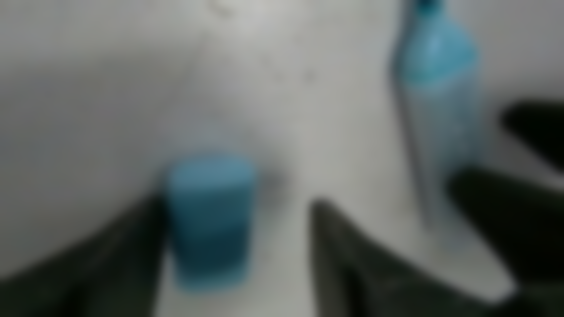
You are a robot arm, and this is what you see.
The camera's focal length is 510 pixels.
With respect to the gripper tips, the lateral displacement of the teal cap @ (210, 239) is 0.6 cm left.
